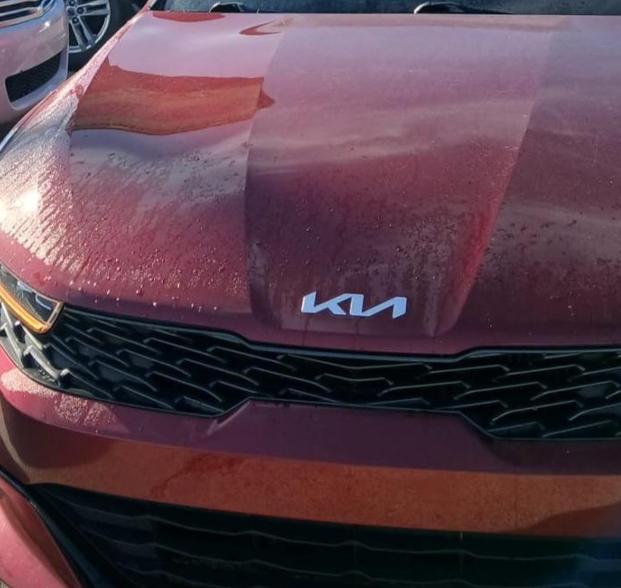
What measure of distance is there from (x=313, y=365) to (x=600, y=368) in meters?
0.43

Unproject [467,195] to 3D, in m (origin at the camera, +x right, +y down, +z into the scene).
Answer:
(0.27, -0.17, 2.03)

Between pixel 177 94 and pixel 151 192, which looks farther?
pixel 177 94

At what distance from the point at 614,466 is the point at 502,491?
0.16 m

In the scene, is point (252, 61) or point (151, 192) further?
point (252, 61)

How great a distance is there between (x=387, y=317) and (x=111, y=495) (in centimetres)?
52

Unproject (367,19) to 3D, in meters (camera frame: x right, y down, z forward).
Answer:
(0.14, -0.68, 2.98)

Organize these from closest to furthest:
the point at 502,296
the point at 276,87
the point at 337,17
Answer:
the point at 502,296 < the point at 276,87 < the point at 337,17

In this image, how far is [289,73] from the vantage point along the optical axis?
2.62 metres

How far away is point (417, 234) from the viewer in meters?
1.95

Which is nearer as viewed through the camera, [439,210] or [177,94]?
[439,210]

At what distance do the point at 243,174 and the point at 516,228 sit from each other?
1.70 ft

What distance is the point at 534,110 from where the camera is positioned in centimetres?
233

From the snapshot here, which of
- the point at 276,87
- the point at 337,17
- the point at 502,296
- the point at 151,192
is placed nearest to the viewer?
the point at 502,296

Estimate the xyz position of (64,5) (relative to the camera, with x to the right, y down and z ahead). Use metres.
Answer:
(-1.23, -1.44, 6.04)

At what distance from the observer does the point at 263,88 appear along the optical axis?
256cm

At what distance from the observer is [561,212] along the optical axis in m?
1.98

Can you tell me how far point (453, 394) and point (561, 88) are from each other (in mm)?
903

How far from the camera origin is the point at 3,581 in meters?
2.09

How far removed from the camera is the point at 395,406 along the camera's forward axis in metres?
1.80

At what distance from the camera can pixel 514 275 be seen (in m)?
1.85

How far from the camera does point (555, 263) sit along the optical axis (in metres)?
1.86

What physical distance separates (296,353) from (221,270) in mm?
201
